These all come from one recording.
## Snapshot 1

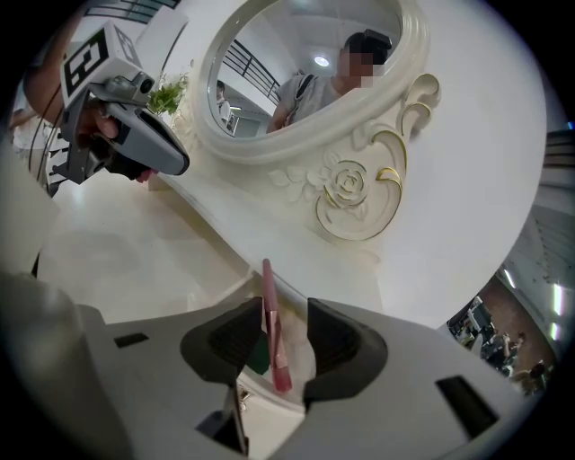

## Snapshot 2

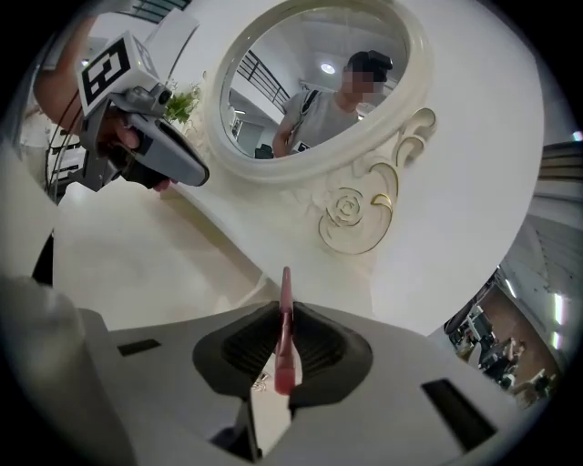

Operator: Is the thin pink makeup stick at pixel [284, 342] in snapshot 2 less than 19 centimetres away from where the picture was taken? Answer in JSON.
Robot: {"answer": true}
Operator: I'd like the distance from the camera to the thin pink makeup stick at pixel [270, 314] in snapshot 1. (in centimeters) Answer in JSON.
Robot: {"answer_cm": 10.4}
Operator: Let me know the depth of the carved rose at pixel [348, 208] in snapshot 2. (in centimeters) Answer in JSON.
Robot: {"answer_cm": 21.8}
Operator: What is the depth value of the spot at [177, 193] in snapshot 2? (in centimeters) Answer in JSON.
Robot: {"answer_cm": 34.7}
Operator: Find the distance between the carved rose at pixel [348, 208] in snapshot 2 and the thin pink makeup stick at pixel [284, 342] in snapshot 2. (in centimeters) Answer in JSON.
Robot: {"answer_cm": 20.8}
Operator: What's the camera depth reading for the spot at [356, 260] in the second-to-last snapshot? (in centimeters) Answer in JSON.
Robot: {"answer_cm": 21.3}
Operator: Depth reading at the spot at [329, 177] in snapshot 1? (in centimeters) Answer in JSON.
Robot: {"answer_cm": 19.1}
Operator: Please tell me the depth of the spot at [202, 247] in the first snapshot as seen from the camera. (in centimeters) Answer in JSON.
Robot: {"answer_cm": 22.8}
